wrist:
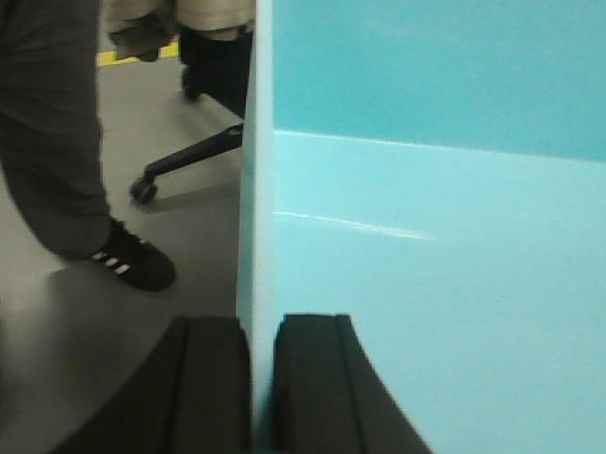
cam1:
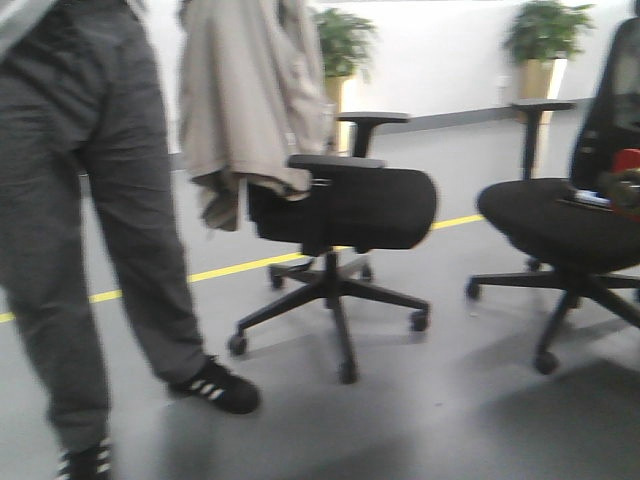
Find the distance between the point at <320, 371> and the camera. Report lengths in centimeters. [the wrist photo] Roughly 9.3 cm.
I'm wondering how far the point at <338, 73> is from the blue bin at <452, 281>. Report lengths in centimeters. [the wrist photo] Around 9.3 cm, point to point.
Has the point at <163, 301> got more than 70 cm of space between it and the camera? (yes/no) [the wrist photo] Yes.
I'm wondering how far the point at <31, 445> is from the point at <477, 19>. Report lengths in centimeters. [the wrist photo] I get 108.3 cm.
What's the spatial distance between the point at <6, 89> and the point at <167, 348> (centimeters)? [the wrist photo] Somewhere around 72.5 cm.
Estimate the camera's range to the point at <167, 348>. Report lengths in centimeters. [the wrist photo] I'd say 10.2 cm.
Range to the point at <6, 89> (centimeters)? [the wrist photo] Roughly 71.7 cm.
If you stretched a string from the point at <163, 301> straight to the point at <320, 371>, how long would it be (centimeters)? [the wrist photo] ~123.7 cm
